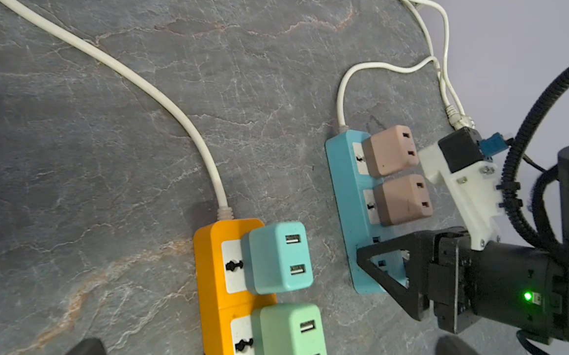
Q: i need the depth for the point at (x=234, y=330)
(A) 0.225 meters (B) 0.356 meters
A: A
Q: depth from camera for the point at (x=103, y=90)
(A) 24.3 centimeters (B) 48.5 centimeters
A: A
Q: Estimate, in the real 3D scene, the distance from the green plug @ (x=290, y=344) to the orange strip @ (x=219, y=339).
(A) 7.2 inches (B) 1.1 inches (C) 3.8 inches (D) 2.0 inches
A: D
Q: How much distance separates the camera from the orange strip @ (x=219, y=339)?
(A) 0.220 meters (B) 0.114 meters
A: A
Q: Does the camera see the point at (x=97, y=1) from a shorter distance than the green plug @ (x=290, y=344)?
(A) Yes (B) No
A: B
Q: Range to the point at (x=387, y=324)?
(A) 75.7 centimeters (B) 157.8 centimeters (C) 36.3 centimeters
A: C
